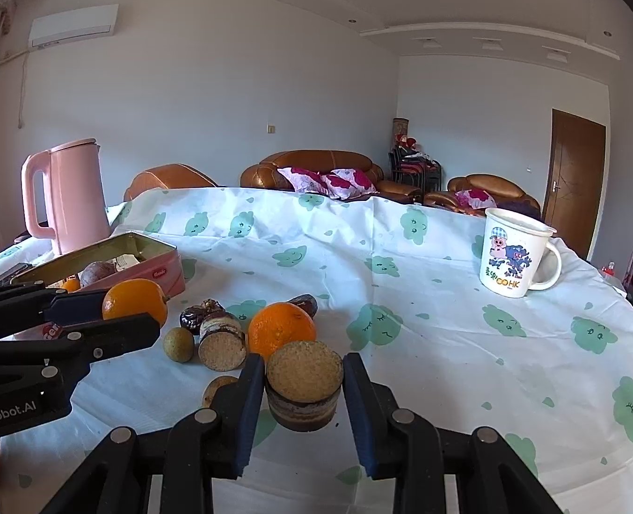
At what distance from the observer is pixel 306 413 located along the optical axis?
10.3 centimetres

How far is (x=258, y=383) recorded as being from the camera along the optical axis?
9.6 cm

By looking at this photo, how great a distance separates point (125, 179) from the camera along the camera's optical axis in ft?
6.588

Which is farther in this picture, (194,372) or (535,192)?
(535,192)

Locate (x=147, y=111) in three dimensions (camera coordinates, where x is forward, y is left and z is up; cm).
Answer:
(195.9, 143.7, 132.0)

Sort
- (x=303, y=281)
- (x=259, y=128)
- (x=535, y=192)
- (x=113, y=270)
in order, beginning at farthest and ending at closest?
(x=535, y=192)
(x=259, y=128)
(x=303, y=281)
(x=113, y=270)

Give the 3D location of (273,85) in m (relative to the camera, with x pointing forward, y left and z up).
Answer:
(2.756, 0.438, 1.923)

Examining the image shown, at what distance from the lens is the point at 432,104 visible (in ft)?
12.761

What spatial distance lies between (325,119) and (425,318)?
3621 millimetres

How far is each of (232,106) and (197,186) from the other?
1.665 meters

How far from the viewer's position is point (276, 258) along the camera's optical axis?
15.06 inches

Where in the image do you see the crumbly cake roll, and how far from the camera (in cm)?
[303, 391], 10.3 cm

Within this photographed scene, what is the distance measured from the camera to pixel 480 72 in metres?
3.156

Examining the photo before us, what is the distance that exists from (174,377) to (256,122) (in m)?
3.046

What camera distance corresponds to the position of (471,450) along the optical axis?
0.058 m

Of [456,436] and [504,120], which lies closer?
[456,436]

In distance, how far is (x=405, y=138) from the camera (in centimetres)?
410.2

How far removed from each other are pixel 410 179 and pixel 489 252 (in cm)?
398.2
